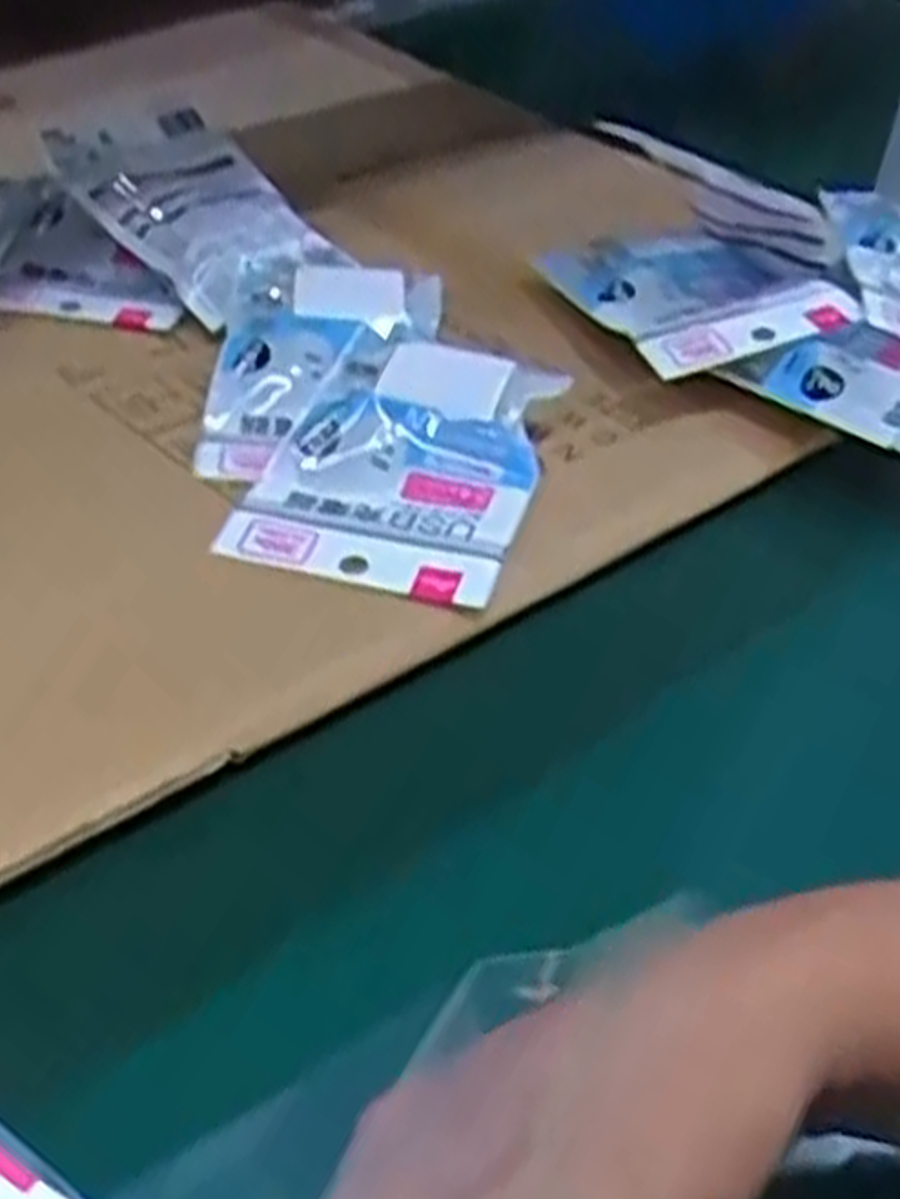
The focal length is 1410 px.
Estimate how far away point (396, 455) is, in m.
0.493
